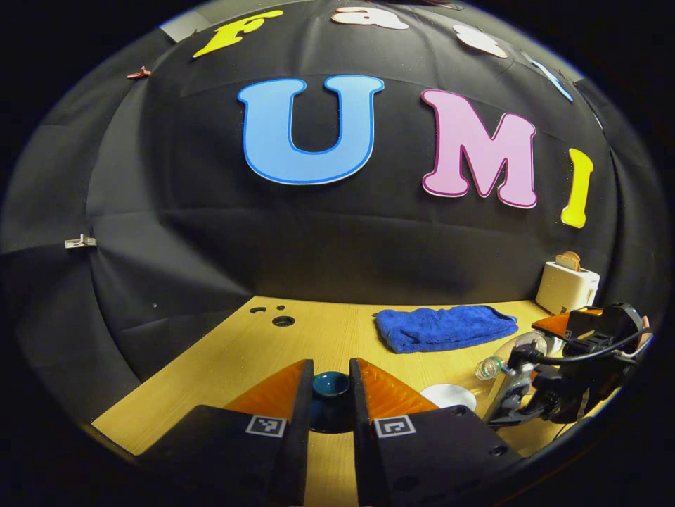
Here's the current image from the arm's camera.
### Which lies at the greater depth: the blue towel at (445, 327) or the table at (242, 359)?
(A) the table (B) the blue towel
B

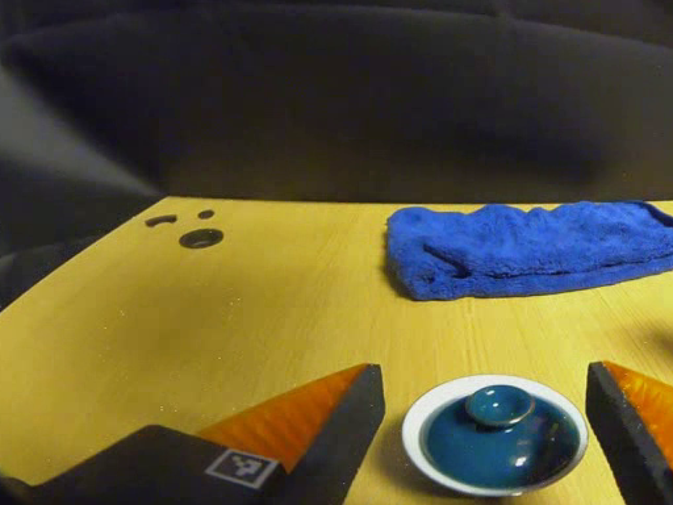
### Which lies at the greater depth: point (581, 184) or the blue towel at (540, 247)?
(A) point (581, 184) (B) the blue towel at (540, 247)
A

